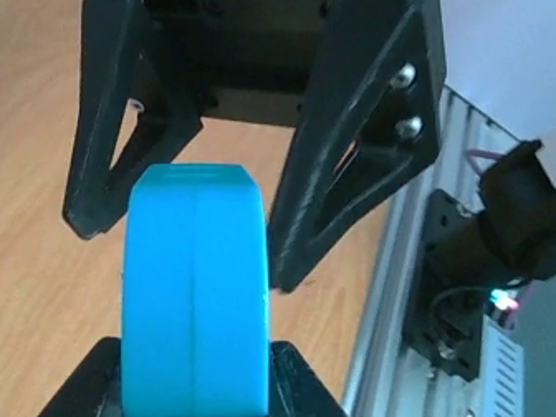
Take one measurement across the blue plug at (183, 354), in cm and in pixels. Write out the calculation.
Actual size ≈ 1.7 cm
Edge pixels: (121, 354), (268, 354)
Apparent size = 268 - 121 = 147 px
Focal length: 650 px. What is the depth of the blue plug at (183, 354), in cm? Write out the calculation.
Distance = focal length × actual size / apparent size = 650 × 1.7 / 147 = 7.5 cm
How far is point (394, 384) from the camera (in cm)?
48.2
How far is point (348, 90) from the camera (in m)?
0.16
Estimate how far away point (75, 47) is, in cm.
54.1
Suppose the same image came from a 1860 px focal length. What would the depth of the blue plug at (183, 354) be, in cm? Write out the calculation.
Distance = focal length × actual size / apparent size = 1860 × 1.7 / 147 = 21.5 cm
